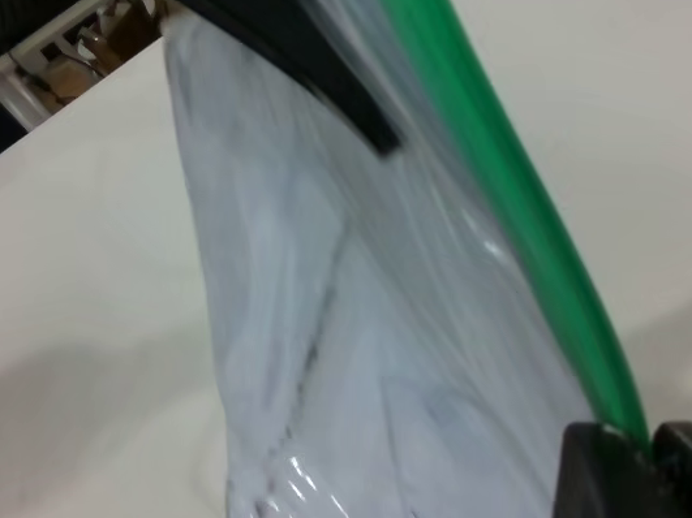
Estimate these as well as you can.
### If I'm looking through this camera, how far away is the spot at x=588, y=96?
40.4 centimeters

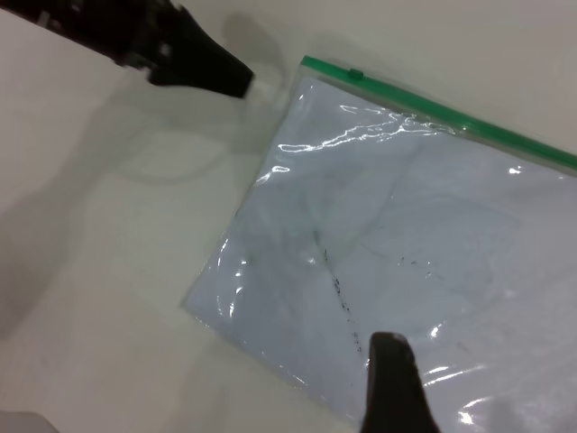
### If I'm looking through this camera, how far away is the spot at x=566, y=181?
37.4 centimeters

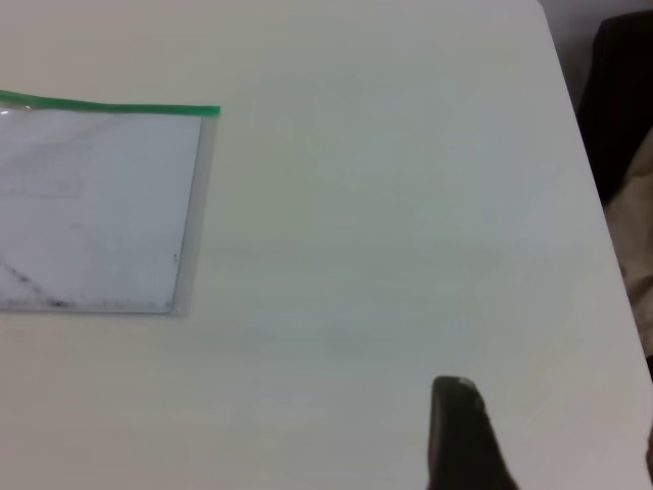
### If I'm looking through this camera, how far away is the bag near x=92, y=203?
56.1 centimeters

